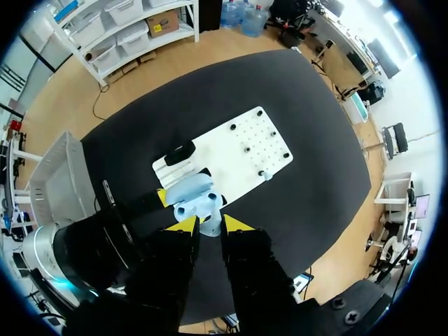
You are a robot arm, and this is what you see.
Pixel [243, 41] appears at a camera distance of 50.1 inches.
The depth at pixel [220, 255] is 11.6 inches.
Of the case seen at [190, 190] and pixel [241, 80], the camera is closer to the case seen at [190, 190].
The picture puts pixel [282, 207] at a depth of 12.6 inches.
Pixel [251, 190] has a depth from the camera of 12.6 inches.
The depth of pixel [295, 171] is 13.1 inches.
